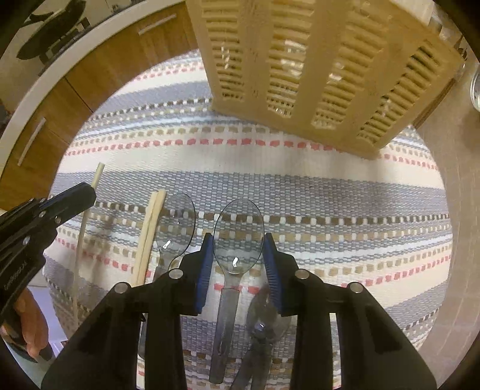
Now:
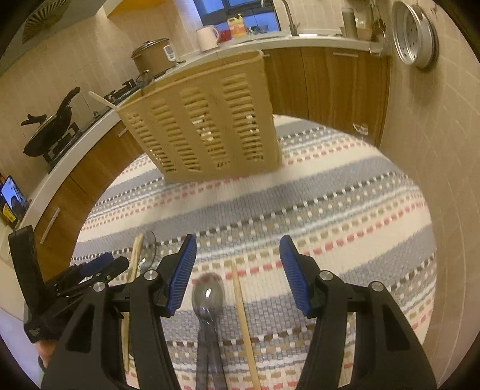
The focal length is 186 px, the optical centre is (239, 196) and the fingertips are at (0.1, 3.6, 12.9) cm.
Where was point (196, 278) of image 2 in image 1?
[255, 286]
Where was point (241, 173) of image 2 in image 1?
[337, 145]
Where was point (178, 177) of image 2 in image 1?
[240, 110]
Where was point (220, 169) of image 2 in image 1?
[317, 128]
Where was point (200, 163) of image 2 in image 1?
[295, 107]
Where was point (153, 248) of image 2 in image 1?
[184, 220]
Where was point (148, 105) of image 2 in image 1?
out of view
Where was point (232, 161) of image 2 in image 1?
[339, 127]
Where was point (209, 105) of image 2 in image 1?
[382, 50]
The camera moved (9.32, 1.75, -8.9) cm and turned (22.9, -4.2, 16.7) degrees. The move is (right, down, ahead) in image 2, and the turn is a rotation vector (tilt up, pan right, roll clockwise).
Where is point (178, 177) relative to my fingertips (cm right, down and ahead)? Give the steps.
Match in image 1: (240, 110)
Lens distortion: small
Corrected for the turn = (240, 110) rotated by (-22.9, 4.2, -16.7) degrees = (241, 190)
Parallax in x = 241 - 178 = 63 px
Pixels from centre = 241 - 239 = 2 px
Depth = (focal length × move right - pixels from centre × move ahead) / parallax = (186 × 9.32 - 2 × (-8.9)) / 63 = (1733.52 - (-17.8)) / 63 = 1751.32 / 63 = 27.8 cm
Right of the camera ≈ -9.6 cm
Down from the camera ≈ -2.9 cm
Offset = (right, down, depth) - fingertips = (-9.6, -2.9, 27.8) - (0.1, 3.6, 12.9) = (-9.7, -6.5, 14.9) cm
If I closed now, would that point be between the fingertips? no
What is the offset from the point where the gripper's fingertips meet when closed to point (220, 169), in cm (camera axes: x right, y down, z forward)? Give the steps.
Match in image 1: (317, 128)
Lens distortion: significant, but it mostly cancels in the depth
Corrected for the turn = (317, 128) rotated by (-22.9, 4.2, -16.7) degrees = (315, 183)
Parallax in x = 315 - 220 = 95 px
Pixels from centre = 315 - 239 = 76 px
Depth = (focal length × move right - pixels from centre × move ahead) / parallax = (186 × 9.32 - 76 × (-8.9)) / 95 = (1733.52 - (-676.4)) / 95 = 2409.92 / 95 = 25.4 cm
Right of the camera = (x - centre x) × depth / focal length = (220 - 239) × 25.4 / 186 = -2.6 cm
Down from the camera = (y - centre y) × depth / focal length = (169 - 196) × 25.4 / 186 = -3.7 cm
Offset = (right, down, depth) - fingertips = (-2.6, -3.7, 25.4) - (0.1, 3.6, 12.9) = (-2.7, -7.3, 12.5) cm
If I closed now, would that point be between the fingertips? no
